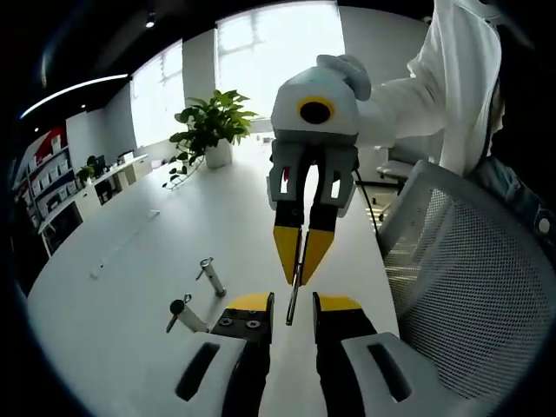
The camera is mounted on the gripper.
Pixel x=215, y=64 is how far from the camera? 1865 mm from the camera.
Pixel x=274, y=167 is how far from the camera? 163 mm from the camera.
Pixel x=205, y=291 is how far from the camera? 232 mm from the camera.
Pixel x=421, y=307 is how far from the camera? 192 mm from the camera.
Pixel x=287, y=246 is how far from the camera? 143 mm from the camera.
